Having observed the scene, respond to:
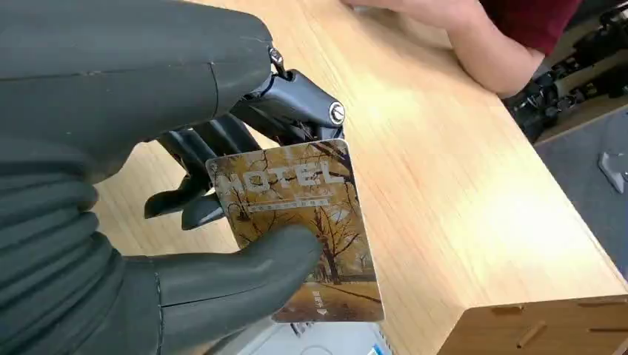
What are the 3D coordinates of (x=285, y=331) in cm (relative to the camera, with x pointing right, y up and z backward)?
(-1.9, -8.7, -18.0)

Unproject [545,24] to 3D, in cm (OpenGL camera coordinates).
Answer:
(32.8, 22.5, -45.4)

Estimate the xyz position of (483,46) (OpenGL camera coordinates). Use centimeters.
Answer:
(22.5, 18.3, -43.2)

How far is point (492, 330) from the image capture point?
232mm

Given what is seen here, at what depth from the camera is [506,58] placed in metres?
0.450

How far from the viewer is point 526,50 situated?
1.545 ft

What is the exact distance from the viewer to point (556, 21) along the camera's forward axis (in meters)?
0.452

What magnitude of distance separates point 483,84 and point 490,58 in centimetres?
5.0

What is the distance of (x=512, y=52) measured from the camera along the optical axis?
45.2cm

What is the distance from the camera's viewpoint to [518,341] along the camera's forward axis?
20.7cm

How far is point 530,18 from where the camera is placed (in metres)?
0.457

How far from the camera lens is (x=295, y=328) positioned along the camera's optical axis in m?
0.183

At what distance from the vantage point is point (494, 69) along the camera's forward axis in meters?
0.459
